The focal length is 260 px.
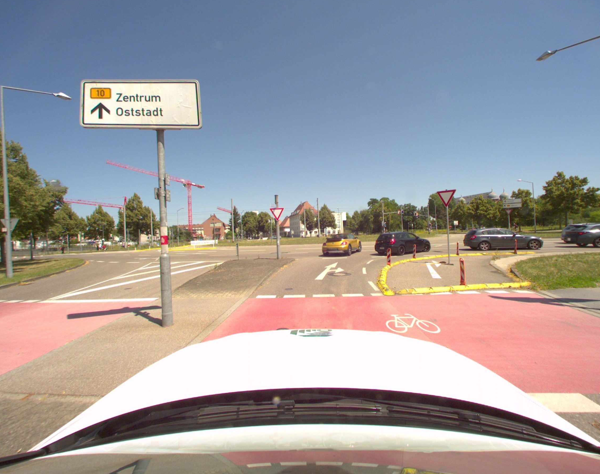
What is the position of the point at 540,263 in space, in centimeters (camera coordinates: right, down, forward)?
(878, 94, 911)

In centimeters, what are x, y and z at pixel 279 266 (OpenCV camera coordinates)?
(-89, 129, 1129)

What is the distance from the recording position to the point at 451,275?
8246mm

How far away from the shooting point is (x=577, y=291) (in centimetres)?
565

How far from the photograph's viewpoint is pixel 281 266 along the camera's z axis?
11.6 meters

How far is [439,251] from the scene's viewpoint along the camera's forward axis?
16157 mm

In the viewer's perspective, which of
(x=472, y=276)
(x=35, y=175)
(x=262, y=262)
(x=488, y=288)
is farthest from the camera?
(x=35, y=175)

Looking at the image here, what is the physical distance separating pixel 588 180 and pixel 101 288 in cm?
6242

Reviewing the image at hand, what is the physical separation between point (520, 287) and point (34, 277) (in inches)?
776

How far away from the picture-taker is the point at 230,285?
7.52 metres

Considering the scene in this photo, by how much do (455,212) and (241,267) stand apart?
82.7 m

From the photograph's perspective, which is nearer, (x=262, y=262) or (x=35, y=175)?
(x=262, y=262)

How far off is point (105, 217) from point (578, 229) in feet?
303

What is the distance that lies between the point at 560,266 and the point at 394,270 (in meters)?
5.43

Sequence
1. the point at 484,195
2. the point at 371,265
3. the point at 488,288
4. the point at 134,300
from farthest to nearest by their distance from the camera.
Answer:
the point at 484,195 > the point at 371,265 > the point at 134,300 > the point at 488,288

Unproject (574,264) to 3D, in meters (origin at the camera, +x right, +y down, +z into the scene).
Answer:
(9.72, 0.97, 8.80)

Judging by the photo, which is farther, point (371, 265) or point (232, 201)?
point (232, 201)

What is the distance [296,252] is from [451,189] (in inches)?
467

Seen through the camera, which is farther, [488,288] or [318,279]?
[318,279]

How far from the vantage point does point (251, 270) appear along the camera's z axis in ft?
33.5

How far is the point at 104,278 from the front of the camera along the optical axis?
12002 mm

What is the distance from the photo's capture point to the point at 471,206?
61.9 metres

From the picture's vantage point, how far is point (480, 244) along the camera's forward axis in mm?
15827
